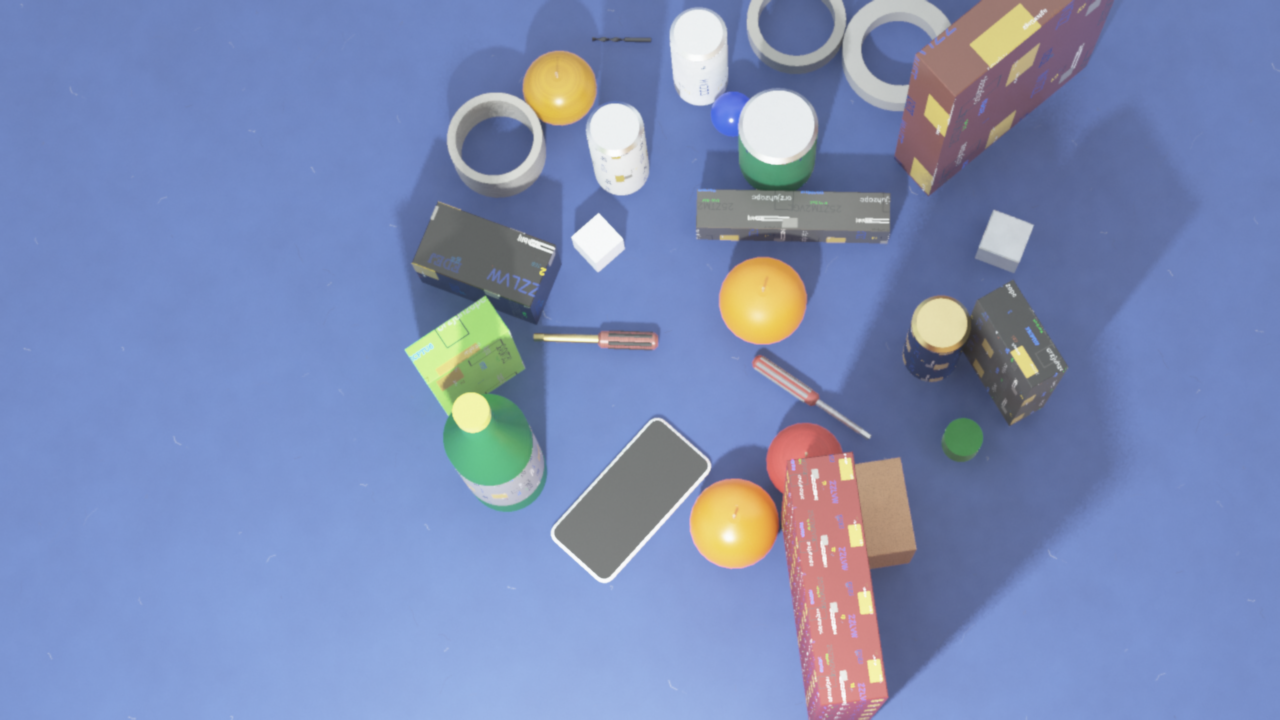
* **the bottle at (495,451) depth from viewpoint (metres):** 1.97
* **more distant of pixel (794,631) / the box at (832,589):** pixel (794,631)
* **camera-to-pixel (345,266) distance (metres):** 2.24
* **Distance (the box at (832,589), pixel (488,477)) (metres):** 0.34
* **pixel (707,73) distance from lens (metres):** 2.17
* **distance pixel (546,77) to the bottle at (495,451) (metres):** 0.42
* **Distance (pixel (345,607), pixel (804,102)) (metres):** 0.64
